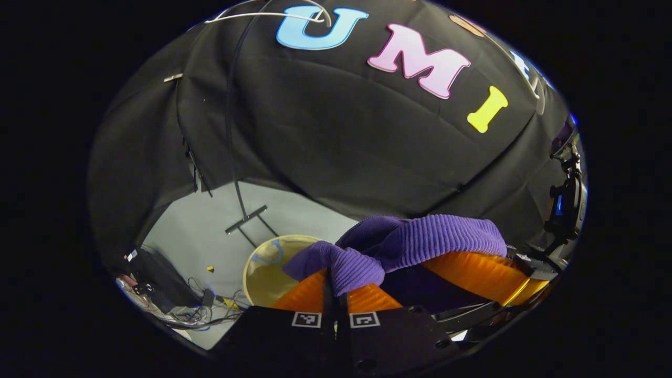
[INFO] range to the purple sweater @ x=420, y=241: 11.4 centimeters
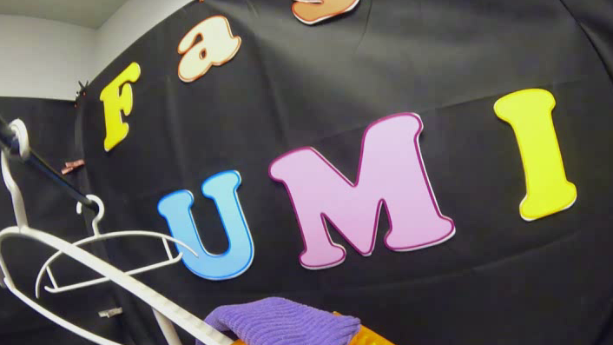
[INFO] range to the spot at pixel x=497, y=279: 42.9 centimeters
